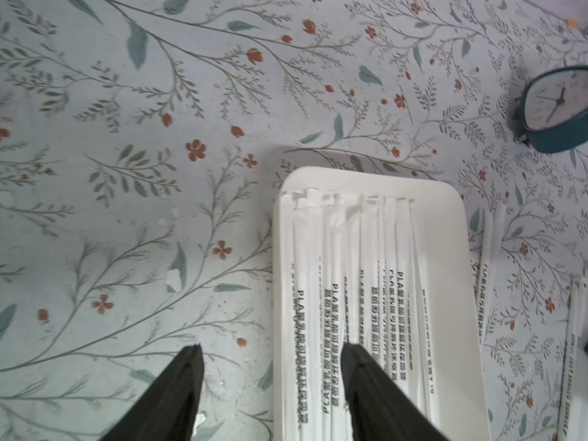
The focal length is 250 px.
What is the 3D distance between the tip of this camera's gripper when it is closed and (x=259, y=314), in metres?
0.107

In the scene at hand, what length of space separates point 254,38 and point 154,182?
0.512 ft

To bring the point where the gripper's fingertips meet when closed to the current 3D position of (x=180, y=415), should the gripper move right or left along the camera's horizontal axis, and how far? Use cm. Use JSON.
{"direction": "left", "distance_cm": 3.0}

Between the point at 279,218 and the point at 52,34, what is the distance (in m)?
0.207

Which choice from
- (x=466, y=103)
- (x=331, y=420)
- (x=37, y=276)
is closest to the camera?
(x=37, y=276)

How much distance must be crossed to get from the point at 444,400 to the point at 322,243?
7.15 inches

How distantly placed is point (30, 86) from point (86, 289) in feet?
0.449

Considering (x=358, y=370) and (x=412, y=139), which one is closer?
(x=358, y=370)

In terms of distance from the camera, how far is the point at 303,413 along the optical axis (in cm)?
18.5

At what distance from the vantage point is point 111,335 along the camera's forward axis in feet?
0.523

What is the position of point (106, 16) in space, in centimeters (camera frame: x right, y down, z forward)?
(-14.7, -14.9, 18.3)

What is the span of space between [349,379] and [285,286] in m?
0.106

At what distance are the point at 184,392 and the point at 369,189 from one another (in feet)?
0.640

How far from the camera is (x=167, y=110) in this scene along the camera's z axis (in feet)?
0.629

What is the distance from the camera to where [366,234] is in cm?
23.1

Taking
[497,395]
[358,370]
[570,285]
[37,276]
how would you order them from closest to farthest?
1. [358,370]
2. [37,276]
3. [497,395]
4. [570,285]

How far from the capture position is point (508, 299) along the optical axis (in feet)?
1.016

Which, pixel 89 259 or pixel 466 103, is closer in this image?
pixel 89 259

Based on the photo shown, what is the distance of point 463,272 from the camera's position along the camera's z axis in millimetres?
236

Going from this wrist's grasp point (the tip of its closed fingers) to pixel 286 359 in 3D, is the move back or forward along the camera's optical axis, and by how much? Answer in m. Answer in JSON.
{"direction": "forward", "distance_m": 0.089}

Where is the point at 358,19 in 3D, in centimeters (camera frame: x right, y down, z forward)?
(7.1, -21.2, 27.9)

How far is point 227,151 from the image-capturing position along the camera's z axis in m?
0.205

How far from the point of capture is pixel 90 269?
0.160 metres

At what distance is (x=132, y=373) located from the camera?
161 mm

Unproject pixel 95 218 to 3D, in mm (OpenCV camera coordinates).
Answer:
(-138, -2, 164)

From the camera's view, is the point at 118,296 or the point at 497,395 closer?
the point at 118,296

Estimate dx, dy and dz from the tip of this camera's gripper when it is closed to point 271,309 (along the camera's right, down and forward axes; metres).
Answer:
(-0.014, 0.018, 0.107)
